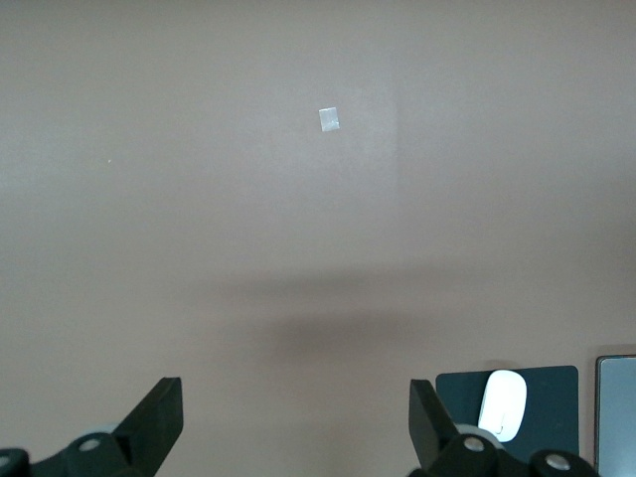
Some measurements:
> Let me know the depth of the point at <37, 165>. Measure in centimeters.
~56.2 centimeters
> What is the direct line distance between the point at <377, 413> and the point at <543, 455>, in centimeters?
~52.9 centimeters
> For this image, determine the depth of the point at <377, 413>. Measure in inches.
~23.0 inches
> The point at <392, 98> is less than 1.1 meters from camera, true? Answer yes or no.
yes
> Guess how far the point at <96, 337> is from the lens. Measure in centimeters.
~59.5 centimeters
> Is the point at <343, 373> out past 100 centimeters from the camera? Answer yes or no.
no
